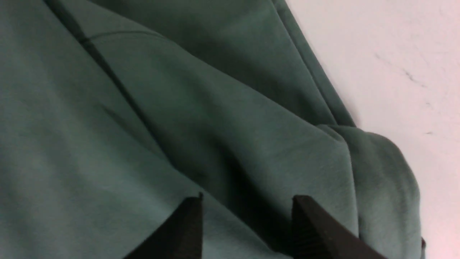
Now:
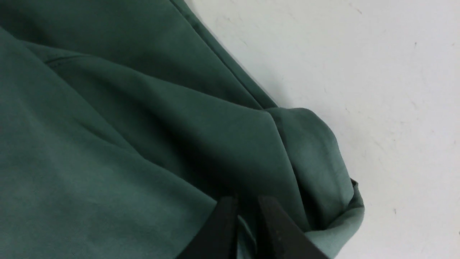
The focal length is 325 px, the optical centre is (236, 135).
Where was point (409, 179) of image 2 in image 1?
out of view
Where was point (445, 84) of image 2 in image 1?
out of view
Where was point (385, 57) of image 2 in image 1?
out of view
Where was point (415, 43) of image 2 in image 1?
out of view
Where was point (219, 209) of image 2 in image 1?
on the gripper
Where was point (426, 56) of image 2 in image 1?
out of view
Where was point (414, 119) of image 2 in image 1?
out of view
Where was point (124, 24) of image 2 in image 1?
out of view
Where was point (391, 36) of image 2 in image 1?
out of view
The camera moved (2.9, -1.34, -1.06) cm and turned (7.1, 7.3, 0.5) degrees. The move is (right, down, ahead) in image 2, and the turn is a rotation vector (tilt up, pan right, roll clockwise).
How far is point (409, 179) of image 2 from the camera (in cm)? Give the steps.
Same point in image 1: out of view, so can't triangulate
Estimated depth ≈ 22.0 cm
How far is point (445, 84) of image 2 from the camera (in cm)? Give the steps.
Same point in image 1: out of view, so can't triangulate
Estimated depth ≈ 23.8 cm
